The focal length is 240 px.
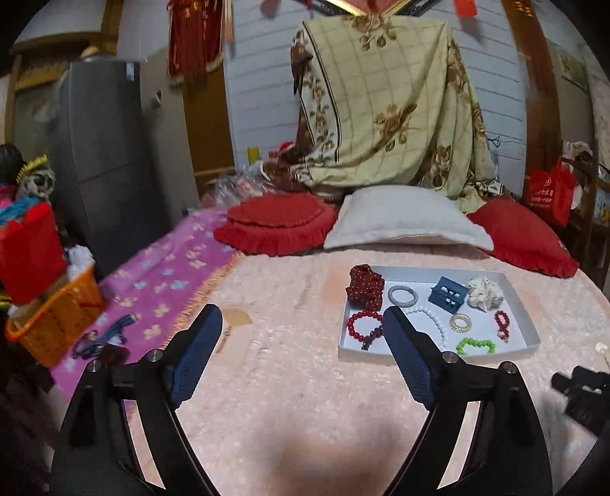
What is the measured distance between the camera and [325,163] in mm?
1025

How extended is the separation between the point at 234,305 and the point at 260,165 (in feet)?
2.643

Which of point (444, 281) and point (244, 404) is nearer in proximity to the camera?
point (244, 404)

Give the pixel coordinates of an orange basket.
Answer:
[57, 321]

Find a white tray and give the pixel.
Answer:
[524, 345]

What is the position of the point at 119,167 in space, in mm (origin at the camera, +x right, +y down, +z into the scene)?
(-1026, -466, 971)

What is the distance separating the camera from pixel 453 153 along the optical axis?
85.5 centimetres

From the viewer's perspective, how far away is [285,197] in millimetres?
709

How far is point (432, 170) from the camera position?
35.23 inches

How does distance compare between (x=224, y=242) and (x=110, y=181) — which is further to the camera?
(x=110, y=181)

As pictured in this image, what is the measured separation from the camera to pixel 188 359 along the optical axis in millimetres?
72

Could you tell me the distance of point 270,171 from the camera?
1.055m

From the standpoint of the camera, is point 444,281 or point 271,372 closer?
point 271,372

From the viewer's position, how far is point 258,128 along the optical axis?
1.195 meters

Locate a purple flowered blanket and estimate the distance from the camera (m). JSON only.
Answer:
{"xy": [160, 294], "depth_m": 0.473}

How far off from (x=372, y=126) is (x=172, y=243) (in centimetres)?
94.8

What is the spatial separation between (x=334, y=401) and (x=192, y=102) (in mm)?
1623

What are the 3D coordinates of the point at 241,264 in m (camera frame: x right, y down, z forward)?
(-0.145, 0.034, 0.558)

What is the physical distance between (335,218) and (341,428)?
1.666ft

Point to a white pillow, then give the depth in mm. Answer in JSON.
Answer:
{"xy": [408, 221], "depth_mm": 507}

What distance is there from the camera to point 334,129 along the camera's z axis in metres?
1.024
